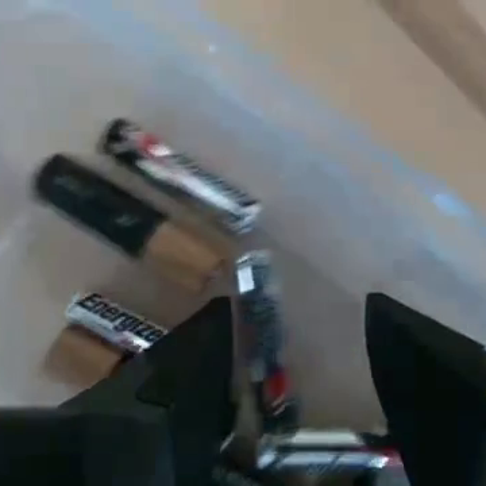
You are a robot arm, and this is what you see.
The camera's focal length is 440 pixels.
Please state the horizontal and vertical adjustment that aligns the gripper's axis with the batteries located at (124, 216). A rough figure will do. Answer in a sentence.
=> To aim the arm at the batteries located at (124, 216), jog it 2in left and 1in up.
